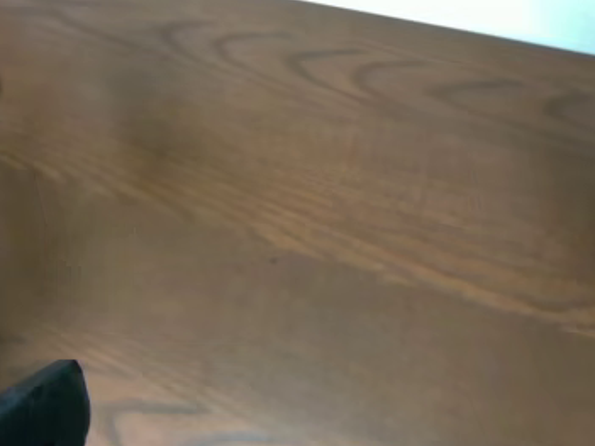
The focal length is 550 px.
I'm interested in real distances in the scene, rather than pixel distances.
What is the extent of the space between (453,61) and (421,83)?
0.053 m

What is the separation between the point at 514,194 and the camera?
0.589 m

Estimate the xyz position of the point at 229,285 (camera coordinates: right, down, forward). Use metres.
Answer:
(-0.071, 0.067, 0.609)

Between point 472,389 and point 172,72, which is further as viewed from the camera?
point 172,72

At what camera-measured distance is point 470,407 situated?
51.1cm

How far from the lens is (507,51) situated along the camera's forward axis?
2.187 ft

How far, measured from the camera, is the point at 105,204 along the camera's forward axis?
0.683 meters

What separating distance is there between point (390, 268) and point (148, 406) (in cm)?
28.1

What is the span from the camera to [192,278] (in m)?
0.622

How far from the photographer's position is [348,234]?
1.991ft

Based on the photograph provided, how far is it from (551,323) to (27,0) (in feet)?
2.815

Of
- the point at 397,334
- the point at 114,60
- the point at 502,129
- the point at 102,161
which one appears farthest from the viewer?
the point at 114,60

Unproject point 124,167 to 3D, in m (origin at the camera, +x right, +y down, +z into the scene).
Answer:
(-0.211, -0.070, 0.701)

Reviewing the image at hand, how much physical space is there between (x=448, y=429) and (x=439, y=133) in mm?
328

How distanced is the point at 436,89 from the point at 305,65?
174 millimetres

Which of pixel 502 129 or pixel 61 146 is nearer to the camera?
pixel 502 129

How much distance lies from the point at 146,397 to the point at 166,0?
1.809 feet

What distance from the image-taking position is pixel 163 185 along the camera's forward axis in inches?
26.71

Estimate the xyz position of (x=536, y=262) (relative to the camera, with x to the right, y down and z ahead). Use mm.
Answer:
(250, 41, 553)

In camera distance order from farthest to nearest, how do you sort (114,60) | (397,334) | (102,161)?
(114,60) → (102,161) → (397,334)

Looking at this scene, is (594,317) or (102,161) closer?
(594,317)

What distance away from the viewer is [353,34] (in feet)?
2.374

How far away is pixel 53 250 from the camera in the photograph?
66.9 centimetres
